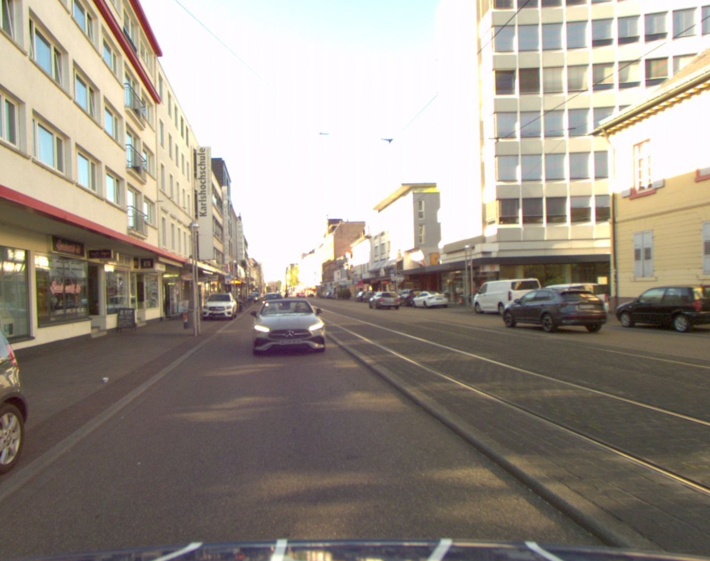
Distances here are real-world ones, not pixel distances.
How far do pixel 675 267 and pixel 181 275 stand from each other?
2773 centimetres

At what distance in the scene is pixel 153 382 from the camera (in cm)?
886

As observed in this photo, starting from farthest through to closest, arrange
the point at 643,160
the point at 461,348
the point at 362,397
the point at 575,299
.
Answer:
the point at 643,160 → the point at 575,299 → the point at 461,348 → the point at 362,397

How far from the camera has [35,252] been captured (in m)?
12.2

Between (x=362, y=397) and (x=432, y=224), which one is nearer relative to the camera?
(x=362, y=397)

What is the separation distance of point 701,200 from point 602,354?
12.7m

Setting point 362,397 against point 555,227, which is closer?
point 362,397

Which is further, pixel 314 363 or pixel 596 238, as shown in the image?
pixel 596 238

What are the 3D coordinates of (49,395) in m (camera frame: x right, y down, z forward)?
(-5.30, 1.97, 7.59)

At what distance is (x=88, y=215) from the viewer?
16.1 meters

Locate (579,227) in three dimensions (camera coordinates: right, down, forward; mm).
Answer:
(15943, -3822, 38863)

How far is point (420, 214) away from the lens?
191ft

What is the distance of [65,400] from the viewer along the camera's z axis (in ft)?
23.8

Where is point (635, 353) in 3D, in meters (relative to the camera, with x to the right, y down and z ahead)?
(6.46, 1.76, 12.63)

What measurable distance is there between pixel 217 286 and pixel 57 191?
4202cm

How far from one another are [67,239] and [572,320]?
15.6 m

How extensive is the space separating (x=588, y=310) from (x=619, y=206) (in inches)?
464

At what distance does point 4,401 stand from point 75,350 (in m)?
11.1

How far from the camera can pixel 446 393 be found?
748cm

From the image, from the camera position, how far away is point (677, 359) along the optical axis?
1166 cm

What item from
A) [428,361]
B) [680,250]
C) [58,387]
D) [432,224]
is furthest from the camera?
[432,224]

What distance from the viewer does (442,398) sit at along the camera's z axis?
7109 mm

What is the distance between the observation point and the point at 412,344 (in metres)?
14.2
